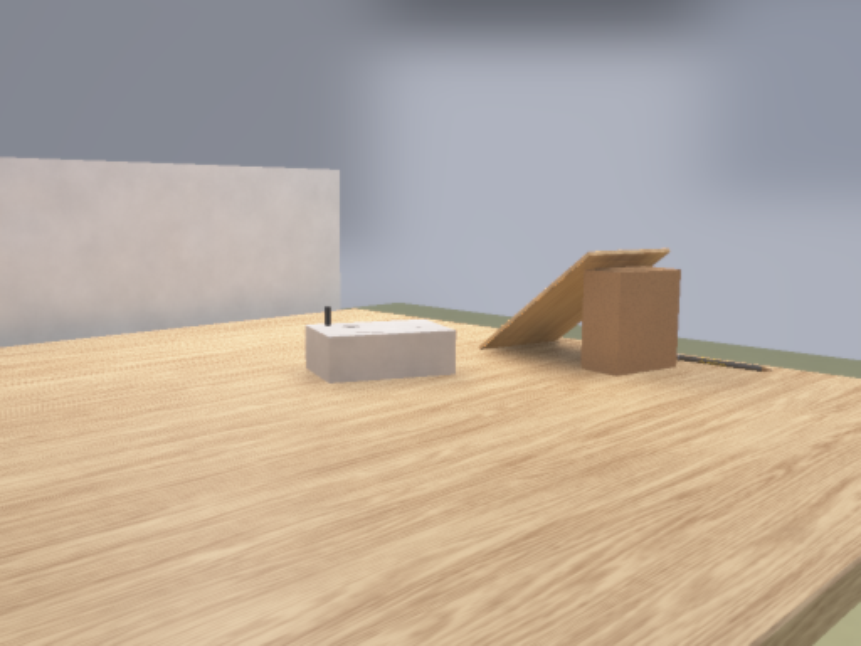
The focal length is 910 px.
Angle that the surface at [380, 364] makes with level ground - 90 deg
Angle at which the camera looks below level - 8 deg
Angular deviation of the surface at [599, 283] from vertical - 0 deg
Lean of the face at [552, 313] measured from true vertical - 55 deg
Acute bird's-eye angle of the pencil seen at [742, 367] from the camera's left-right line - 42 deg
